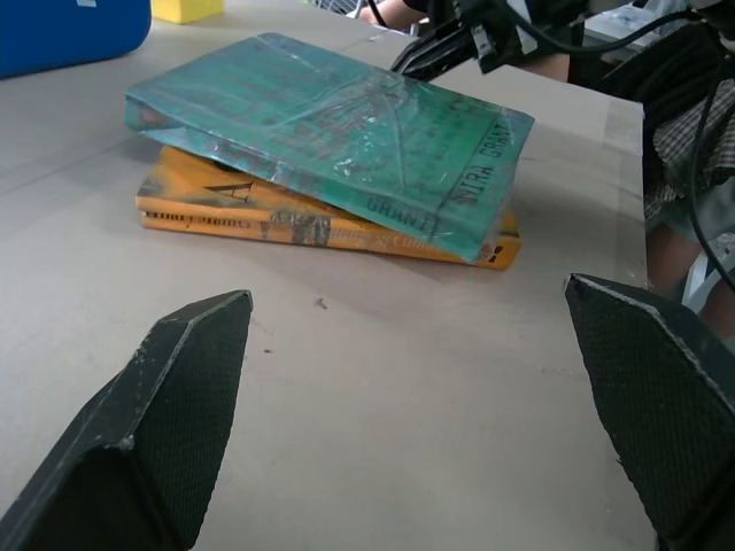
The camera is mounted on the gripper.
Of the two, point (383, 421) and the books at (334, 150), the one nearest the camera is point (383, 421).
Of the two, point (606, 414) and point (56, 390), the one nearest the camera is point (606, 414).
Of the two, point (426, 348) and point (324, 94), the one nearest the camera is point (426, 348).
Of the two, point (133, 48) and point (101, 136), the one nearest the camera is point (101, 136).
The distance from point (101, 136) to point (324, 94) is 158 millimeters.
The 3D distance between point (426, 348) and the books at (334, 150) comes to 116 millimeters.
